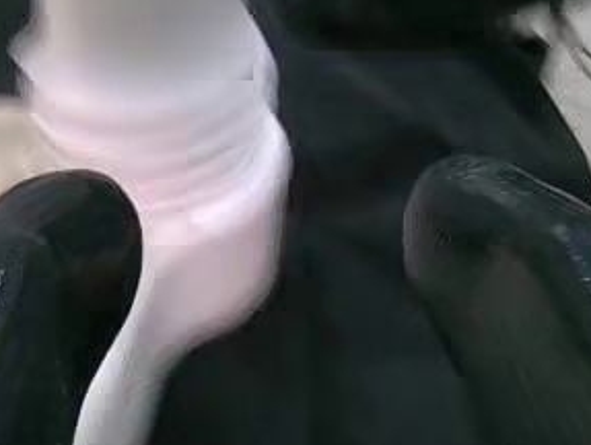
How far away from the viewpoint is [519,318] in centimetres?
7.6

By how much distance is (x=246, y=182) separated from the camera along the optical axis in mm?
184

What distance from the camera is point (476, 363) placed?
85mm

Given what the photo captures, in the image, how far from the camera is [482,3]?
0.549 feet

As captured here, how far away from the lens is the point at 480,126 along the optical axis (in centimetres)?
23.8

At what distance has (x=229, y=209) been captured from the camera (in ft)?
0.58

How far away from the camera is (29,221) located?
7.7cm

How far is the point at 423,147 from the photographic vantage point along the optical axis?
0.757ft

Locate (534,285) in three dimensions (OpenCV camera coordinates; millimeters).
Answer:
(20, 5, 74)

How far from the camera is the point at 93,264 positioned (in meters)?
0.08
